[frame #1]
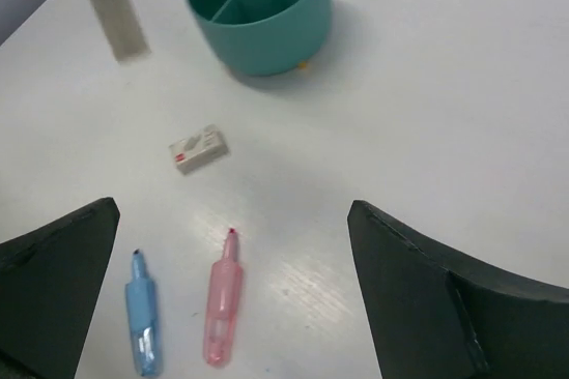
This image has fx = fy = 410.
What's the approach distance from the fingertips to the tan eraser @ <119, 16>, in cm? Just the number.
12.1
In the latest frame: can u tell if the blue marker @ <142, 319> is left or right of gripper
left
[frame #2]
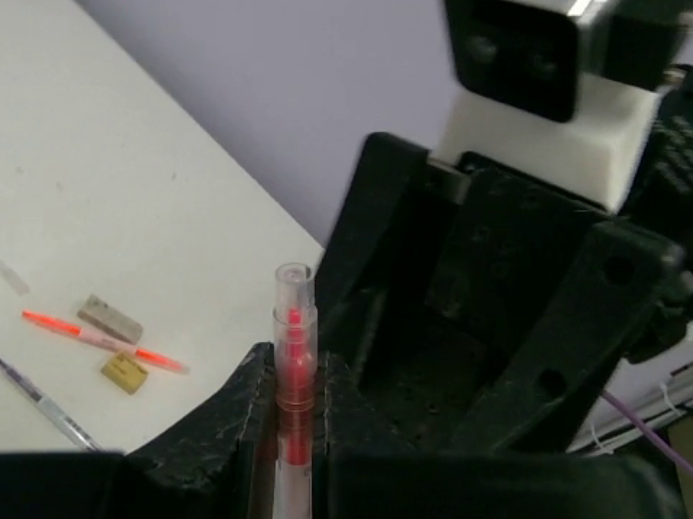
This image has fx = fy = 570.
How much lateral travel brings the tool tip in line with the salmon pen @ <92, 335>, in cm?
left 18.6
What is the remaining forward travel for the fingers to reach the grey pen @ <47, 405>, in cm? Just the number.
12.1
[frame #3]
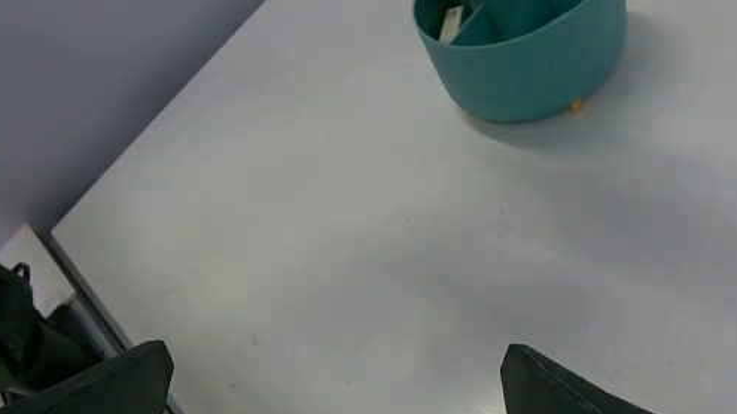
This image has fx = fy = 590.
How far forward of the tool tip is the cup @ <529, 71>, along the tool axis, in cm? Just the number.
29.0
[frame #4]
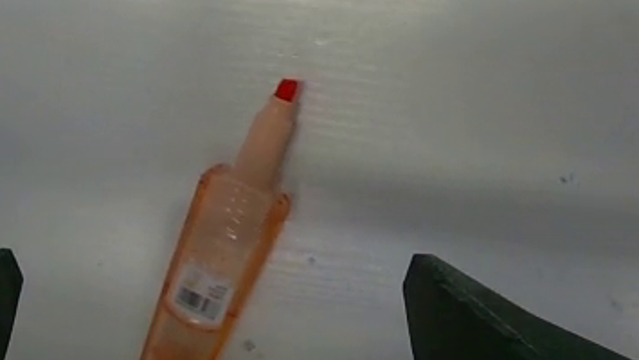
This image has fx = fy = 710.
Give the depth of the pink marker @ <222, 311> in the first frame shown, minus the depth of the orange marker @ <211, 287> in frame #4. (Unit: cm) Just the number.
13.6
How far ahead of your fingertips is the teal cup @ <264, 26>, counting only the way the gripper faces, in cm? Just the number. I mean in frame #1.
25.6
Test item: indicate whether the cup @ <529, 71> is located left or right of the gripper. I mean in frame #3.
right
